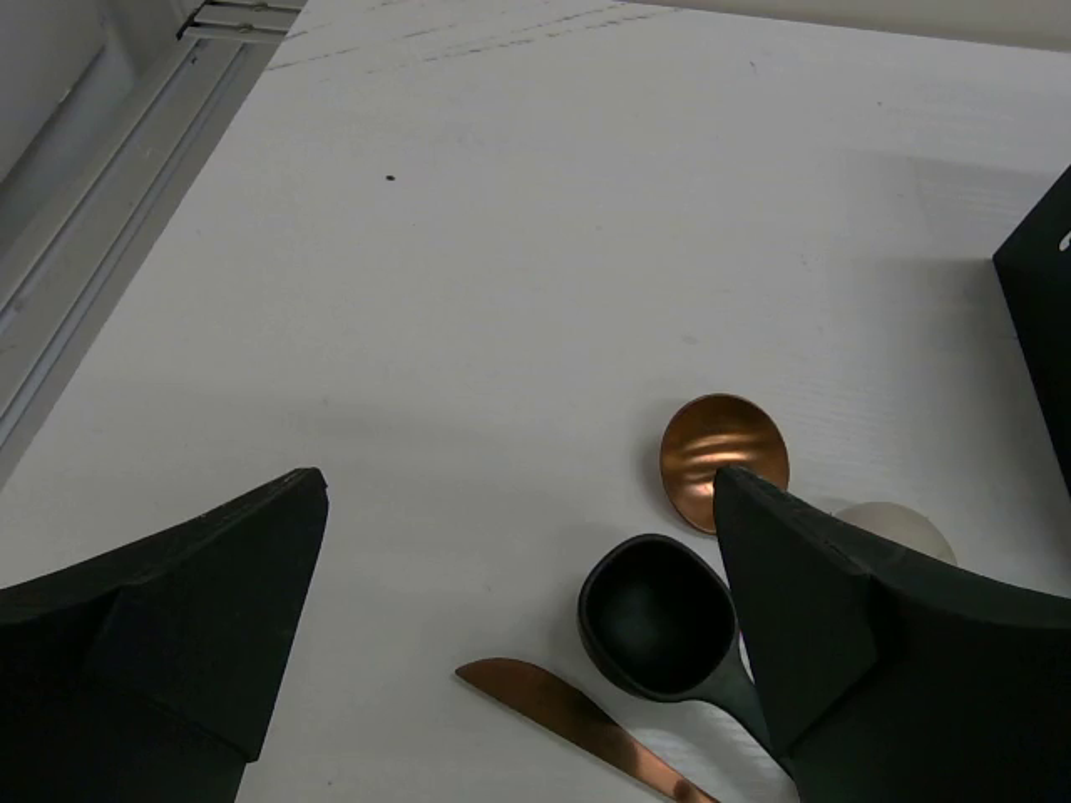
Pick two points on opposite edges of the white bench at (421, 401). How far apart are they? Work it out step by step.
Real size: about 40.0 cm
Edges: (59, 401), (1035, 401)
Size in the image = 1035 - 59 = 976 px
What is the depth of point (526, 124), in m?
0.36
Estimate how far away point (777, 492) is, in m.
0.12
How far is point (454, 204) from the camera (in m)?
0.33
